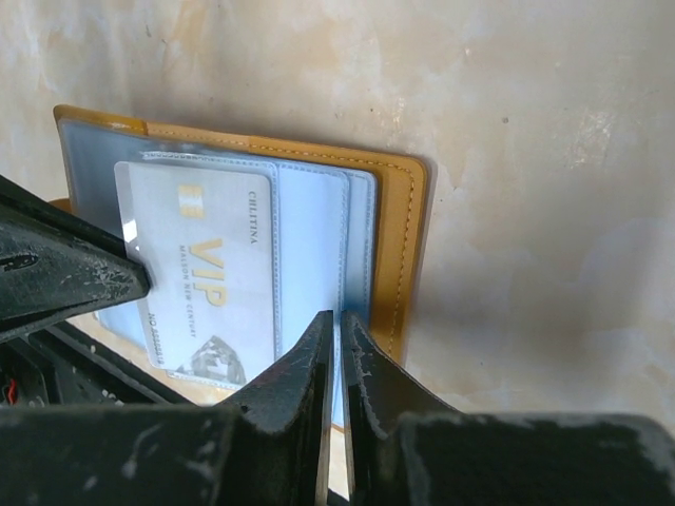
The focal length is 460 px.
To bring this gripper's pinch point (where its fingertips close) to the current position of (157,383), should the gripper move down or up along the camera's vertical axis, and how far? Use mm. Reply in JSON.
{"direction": "down", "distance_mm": 57}

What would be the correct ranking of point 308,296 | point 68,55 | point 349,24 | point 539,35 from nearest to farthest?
point 539,35
point 349,24
point 308,296
point 68,55

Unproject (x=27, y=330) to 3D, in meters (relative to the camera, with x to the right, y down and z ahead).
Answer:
(-0.108, 0.027, 0.160)

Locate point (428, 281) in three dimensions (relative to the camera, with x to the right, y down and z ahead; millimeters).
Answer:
(27, 9, 135)

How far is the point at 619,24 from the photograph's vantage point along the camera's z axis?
0.304 ft

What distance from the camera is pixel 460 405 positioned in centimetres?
13.8

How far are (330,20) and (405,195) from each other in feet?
0.19

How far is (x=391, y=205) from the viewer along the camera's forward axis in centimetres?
13.3

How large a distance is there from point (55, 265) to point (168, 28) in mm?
100

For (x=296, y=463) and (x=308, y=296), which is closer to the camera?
(x=296, y=463)

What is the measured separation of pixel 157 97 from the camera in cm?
19.7

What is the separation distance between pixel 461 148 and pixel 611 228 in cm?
4.1

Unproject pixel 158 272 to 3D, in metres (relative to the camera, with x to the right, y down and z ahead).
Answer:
(-0.064, 0.007, 0.166)

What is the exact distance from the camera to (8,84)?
0.29m

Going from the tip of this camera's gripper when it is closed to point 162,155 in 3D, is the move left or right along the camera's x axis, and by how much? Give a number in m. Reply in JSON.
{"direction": "left", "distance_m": 0.058}

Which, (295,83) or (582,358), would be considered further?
(295,83)

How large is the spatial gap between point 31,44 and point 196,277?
19.8 centimetres

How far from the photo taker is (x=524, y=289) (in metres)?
0.12

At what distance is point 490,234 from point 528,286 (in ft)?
0.05

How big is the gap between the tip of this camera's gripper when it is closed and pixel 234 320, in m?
0.04

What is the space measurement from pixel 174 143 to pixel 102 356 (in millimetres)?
220

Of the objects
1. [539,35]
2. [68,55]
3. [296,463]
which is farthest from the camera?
[68,55]

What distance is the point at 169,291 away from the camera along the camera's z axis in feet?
0.55

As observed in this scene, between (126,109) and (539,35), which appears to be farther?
(126,109)

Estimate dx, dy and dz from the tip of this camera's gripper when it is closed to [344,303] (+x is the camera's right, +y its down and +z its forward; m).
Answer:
(0.002, -0.005, -0.002)

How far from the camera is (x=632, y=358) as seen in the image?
106 mm

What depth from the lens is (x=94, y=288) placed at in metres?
0.16
